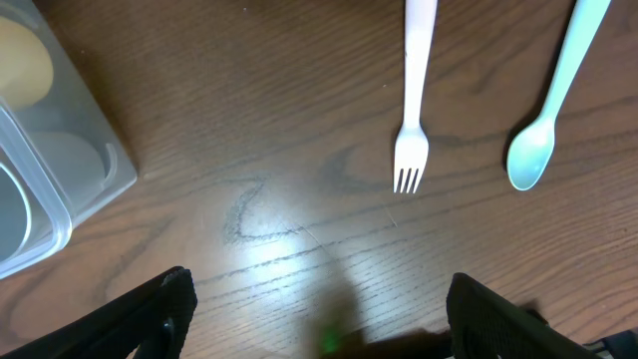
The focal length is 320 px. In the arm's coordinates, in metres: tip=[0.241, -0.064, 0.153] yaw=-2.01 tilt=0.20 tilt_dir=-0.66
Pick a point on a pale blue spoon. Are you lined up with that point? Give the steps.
Pale blue spoon: pixel (532, 144)
Spot straight below the gripper: (307, 172)
Offset right in the image ~ 0.172 m
Offset up in the image ~ 0.025 m
Image right, in the arm's axes = (cos(yaw), sin(yaw)) = (cos(-2.01), sin(-2.01)) = (-0.425, -0.905)
Image up, in the arm's axes = (-sin(yaw), cos(yaw)) = (0.905, -0.425)
Move = offset right * image right + offset up * image up = 0.172 * (-0.425, -0.905) + 0.025 * (0.905, -0.425) = (-0.050, -0.166) m
New position = tip + move = (0.241, -0.064) + (-0.050, -0.166) = (0.191, -0.230) m
Length of the move = sqrt((-0.050)**2 + (-0.166)**2) = 0.173 m
Lined up (within 0.02 m)? 0.173 >= 0.02, so no
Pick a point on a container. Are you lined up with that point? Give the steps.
Container: pixel (67, 171)
Spot straight below the gripper: (307, 172)
Offset right in the image ~ -0.140 m
Offset up in the image ~ 0.016 m
Image right, in the arm's axes = (cos(yaw), sin(yaw)) = (cos(-2.01), sin(-2.01)) = (-0.425, -0.905)
Image up, in the arm's axes = (-sin(yaw), cos(yaw)) = (0.905, -0.425)
Move = offset right * image right + offset up * image up = -0.140 * (-0.425, -0.905) + 0.016 * (0.905, -0.425) = (0.074, 0.120) m
New position = tip + move = (0.241, -0.064) + (0.074, 0.120) = (0.315, 0.056) m
Length of the move = sqrt(0.074**2 + 0.120**2) = 0.141 m
Lined up (within 0.02 m)? 0.141 >= 0.02, so no
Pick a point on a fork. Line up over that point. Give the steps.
Fork: pixel (411, 146)
Spot straight below the gripper: (307, 172)
Offset right in the image ~ 0.078 m
Offset up in the image ~ 0.022 m
Image right, in the arm's axes = (cos(yaw), sin(yaw)) = (cos(-2.01), sin(-2.01)) = (-0.425, -0.905)
Image up, in the arm's axes = (-sin(yaw), cos(yaw)) = (0.905, -0.425)
Move = offset right * image right + offset up * image up = 0.078 * (-0.425, -0.905) + 0.022 * (0.905, -0.425) = (-0.013, -0.080) m
New position = tip + move = (0.241, -0.064) + (-0.013, -0.080) = (0.228, -0.144) m
Length of the move = sqrt((-0.013)**2 + (-0.080)**2) = 0.081 m
Lined up already (within 0.02 m)? 0.081 >= 0.02, so no
